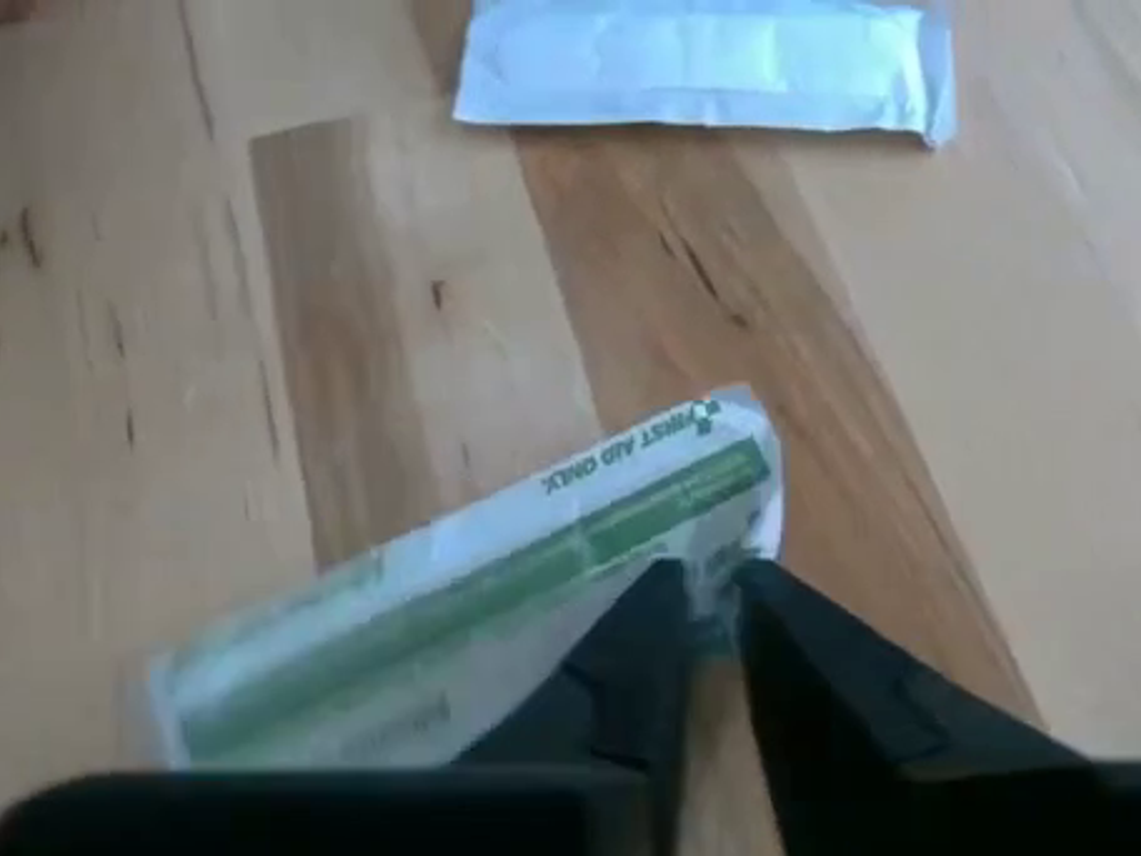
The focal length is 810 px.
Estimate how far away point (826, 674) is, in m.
0.071
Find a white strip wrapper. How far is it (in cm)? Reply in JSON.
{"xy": [691, 61], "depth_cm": 12.7}
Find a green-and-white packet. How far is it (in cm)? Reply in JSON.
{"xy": [456, 614], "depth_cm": 9.1}
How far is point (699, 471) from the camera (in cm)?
9.8
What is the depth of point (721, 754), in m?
0.088
